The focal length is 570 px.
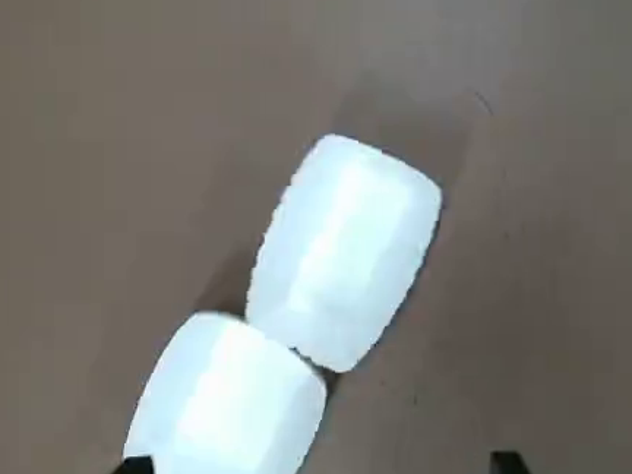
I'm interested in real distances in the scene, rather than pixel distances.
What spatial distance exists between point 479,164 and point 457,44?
71 mm

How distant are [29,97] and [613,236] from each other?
0.39 metres

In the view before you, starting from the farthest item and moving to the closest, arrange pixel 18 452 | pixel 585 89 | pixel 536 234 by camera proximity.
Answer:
pixel 18 452, pixel 536 234, pixel 585 89

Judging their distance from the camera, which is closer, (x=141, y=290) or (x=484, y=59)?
(x=484, y=59)

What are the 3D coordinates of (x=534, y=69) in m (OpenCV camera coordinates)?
(0.127, -0.097, 0.322)

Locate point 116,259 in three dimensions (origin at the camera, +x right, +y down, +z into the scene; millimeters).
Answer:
(-139, 16, 406)

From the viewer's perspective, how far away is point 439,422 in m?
0.38

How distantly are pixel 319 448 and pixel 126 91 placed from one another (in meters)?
0.28

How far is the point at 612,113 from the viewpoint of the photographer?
31.7cm

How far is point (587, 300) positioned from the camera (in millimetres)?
340

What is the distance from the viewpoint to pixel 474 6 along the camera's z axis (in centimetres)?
32.4

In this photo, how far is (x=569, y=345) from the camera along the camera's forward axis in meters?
0.35

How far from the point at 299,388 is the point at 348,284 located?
7.7cm

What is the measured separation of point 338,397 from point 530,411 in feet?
0.42

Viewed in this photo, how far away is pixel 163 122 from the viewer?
37.9 centimetres

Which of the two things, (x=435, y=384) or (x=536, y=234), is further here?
(x=435, y=384)

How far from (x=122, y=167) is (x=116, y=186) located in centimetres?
1.4

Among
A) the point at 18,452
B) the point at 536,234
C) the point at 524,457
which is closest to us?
the point at 536,234

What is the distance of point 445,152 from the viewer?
0.34 metres

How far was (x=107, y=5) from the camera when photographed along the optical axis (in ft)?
1.22

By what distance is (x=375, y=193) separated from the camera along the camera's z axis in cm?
31.3

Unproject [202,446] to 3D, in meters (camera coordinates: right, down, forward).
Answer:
(-0.079, 0.147, 0.395)

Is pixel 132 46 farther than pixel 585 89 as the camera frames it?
Yes
